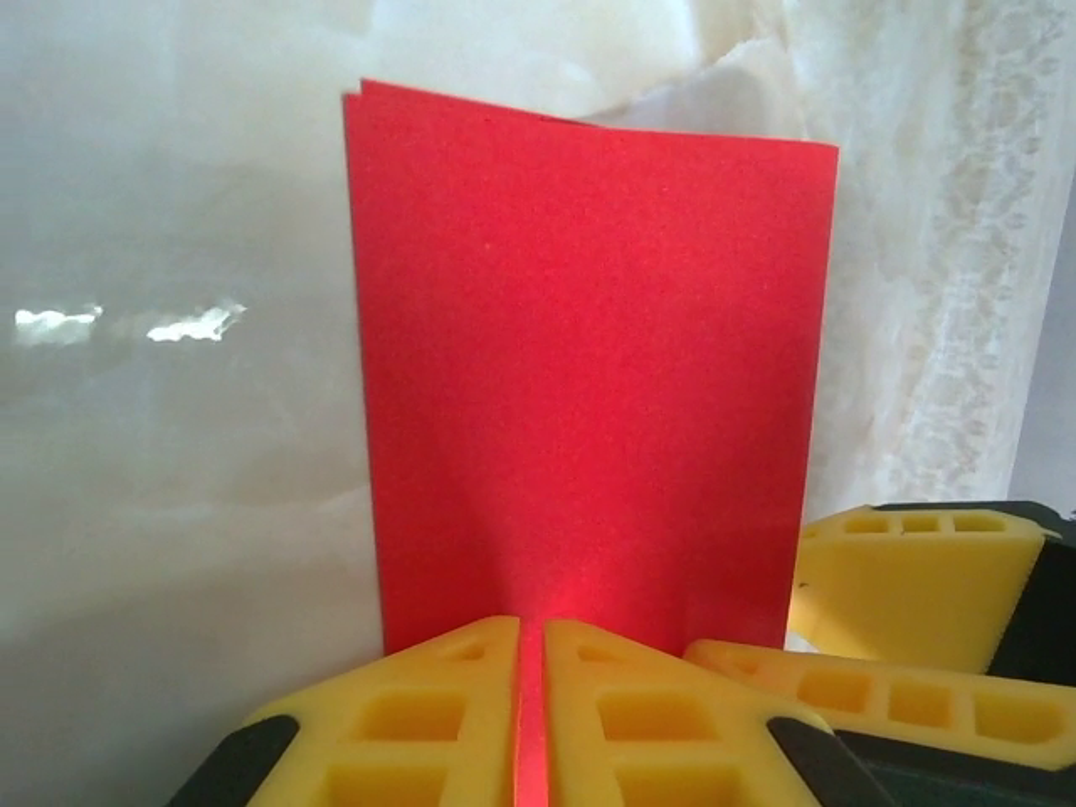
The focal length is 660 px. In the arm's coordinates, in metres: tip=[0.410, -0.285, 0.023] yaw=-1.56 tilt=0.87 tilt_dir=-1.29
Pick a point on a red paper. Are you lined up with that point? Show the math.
Red paper: at (592, 301)
Going straight down, the gripper lands at: (504, 635)
Error right in the picture ≈ 0.016 m
Error up in the picture ≈ 0.048 m
Picture right, in the arm's axes = (cos(yaw), sin(yaw)) = (cos(-1.56), sin(-1.56)) = (0.011, -1.000)
Picture up, in the arm's axes = (-sin(yaw), cos(yaw)) = (1.000, 0.011)
Move = error right × picture right + error up × picture up = 0.016 × (0.011, -1.000) + 0.048 × (1.000, 0.011) = (0.048, -0.015) m
Target = tip + move = (0.410, -0.285) + (0.048, -0.015) = (0.458, -0.300) m
Distance to move = √(0.048² + (-0.015)²) = 0.050 m
Lined up (within 0.02 m)? 0.050 ≥ 0.02, so no
